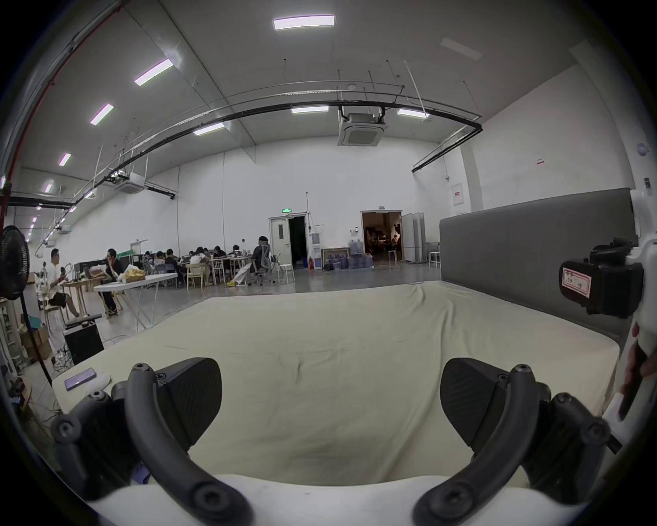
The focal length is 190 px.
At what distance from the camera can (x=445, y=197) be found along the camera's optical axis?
700.3 centimetres

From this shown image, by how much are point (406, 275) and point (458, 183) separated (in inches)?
201.83

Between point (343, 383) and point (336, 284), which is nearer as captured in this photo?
point (343, 383)

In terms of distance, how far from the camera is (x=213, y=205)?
269.82 inches

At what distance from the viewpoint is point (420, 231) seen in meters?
6.191

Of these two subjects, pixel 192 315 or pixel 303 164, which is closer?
pixel 192 315

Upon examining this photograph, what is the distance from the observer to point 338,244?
7134 mm

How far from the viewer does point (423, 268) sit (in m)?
5.469

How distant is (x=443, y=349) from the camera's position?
51.4 centimetres

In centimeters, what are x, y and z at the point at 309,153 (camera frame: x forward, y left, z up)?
(682.2, 75.9, 430.5)

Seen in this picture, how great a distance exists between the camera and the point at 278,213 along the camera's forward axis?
7.009 metres

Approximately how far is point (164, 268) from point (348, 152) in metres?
7.611

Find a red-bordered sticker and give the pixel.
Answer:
(575, 283)

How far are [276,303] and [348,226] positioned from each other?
6.190 m

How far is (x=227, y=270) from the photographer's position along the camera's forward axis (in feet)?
17.516

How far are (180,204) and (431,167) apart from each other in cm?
1105.0

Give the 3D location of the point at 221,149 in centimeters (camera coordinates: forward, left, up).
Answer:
(640.4, 446.0, 475.0)

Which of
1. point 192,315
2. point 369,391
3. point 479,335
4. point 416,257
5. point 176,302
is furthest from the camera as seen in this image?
point 416,257
